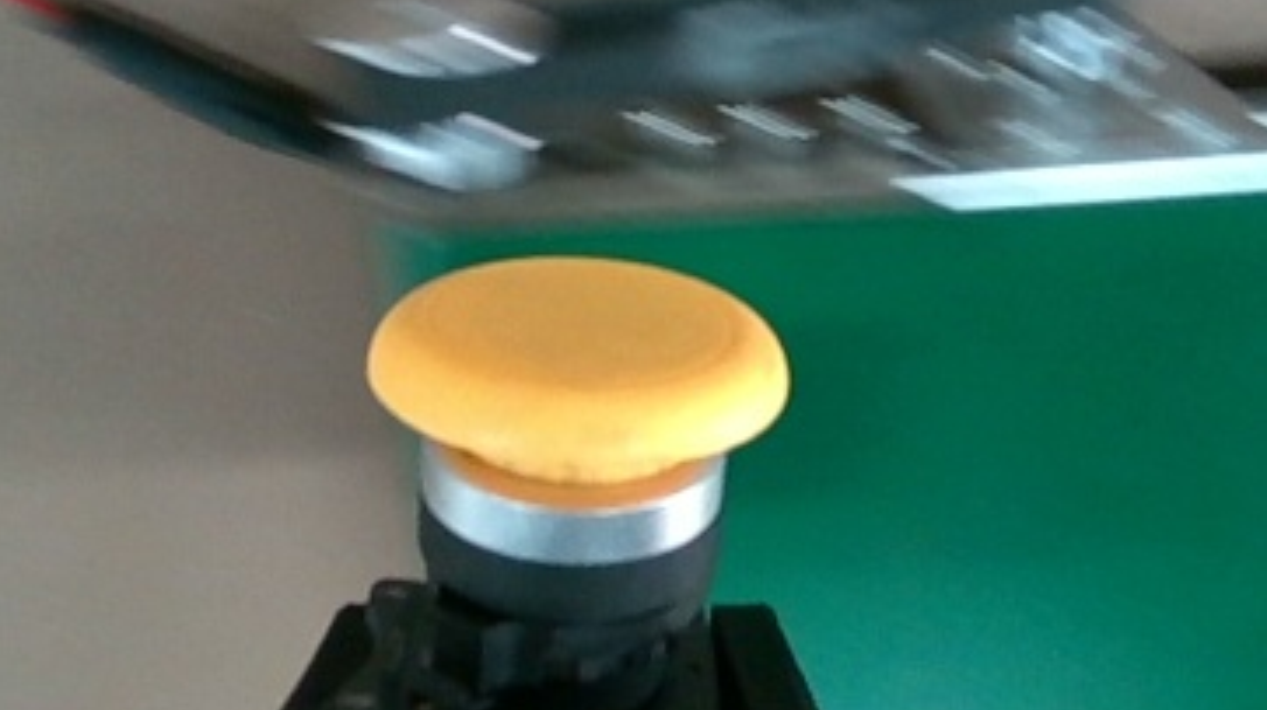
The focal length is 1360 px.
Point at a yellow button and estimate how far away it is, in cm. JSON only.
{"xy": [561, 368], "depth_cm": 12.7}
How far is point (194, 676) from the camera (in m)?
0.314
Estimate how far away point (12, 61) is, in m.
0.252
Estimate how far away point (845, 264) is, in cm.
20.1
